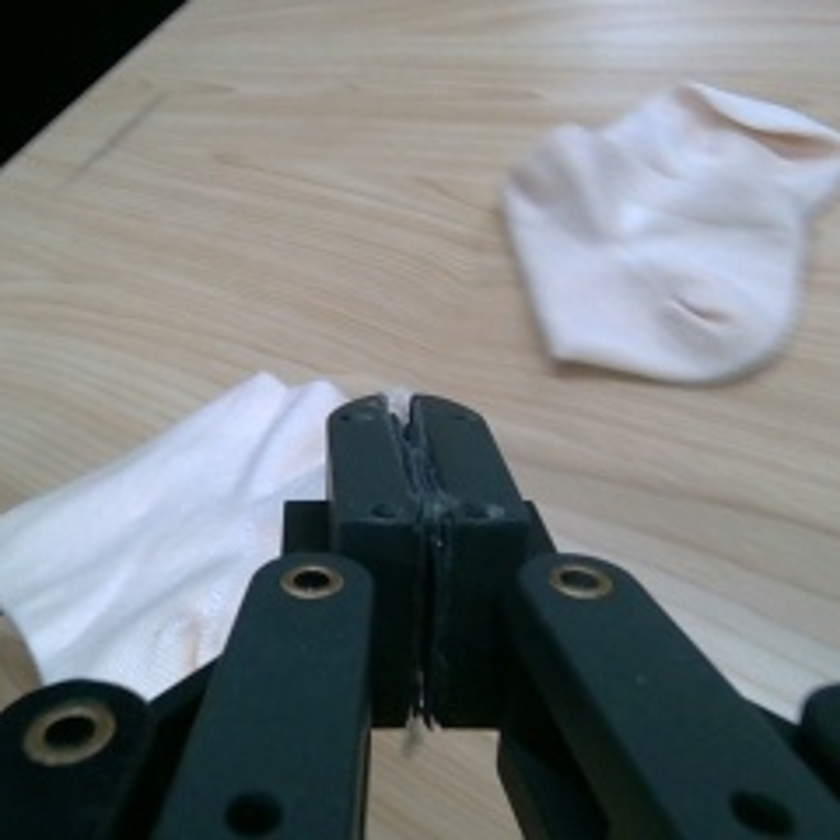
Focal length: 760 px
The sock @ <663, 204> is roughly 0.09 m across.
